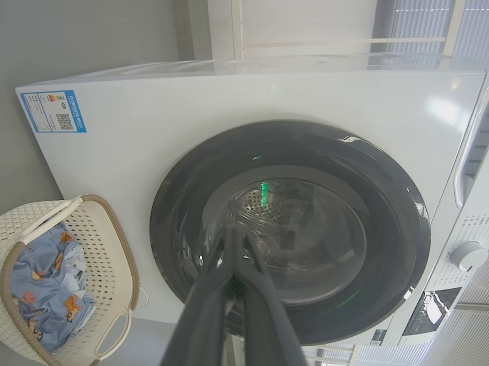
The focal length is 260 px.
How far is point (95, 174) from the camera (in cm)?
44.6
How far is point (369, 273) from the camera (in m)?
0.448
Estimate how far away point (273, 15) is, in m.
0.934
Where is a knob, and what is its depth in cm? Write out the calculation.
Position in the image: (469, 254)
Opposite edges: (458, 267), (480, 244)
Apparent size = √((480 − 458)² + (267 − 244)²) = 32 px
Actual size ≈ 5.0 cm
Distance from the camera = focal length × actual size / apparent size = 260 × 5.0 / 32 = 40.6 cm
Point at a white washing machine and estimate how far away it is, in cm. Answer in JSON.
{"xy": [362, 153], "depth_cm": 32.7}
